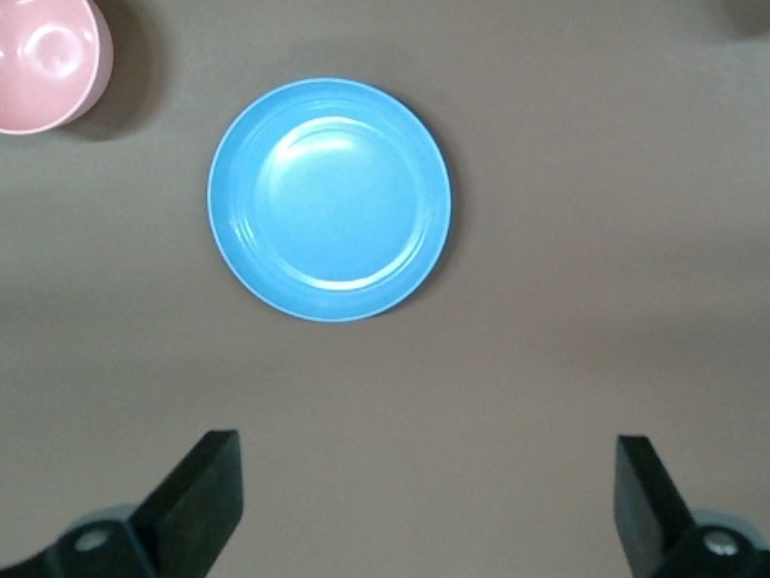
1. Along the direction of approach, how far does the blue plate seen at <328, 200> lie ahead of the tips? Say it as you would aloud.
Three hundred eighty-one millimetres
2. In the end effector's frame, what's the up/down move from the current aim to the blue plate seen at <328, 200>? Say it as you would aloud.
Up thirty-one millimetres
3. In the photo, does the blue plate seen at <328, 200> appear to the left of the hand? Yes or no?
Yes
